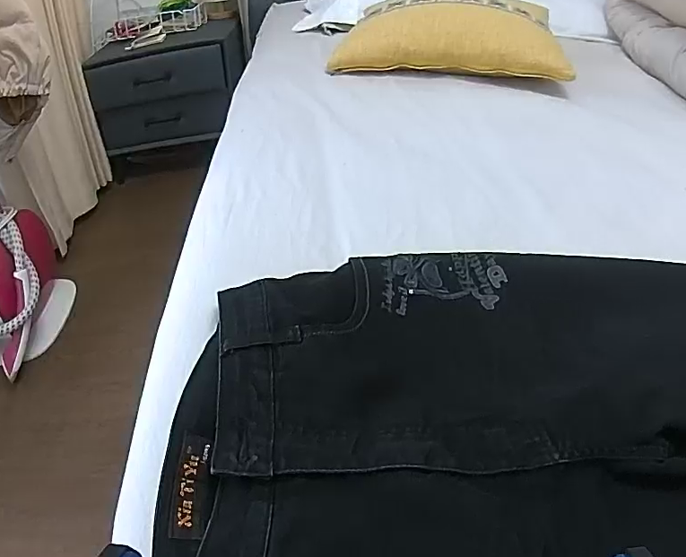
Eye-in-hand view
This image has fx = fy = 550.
### How much farther from the camera is the surface at (77, 187) than the surface at (20, 169), in m?
0.3

### How far back from the lens is the surface at (456, 68), in m?
1.0

### The surface at (450, 377): more than 0.55 m from the lens or not?
Nope

### Would the surface at (612, 39) be more than 3 m from the camera in this shot?
Nope

### 3 m: is the surface at (234, 21) farther than that from the camera?
Nope

### What's the camera depth reading for the surface at (215, 112), in m?
1.8

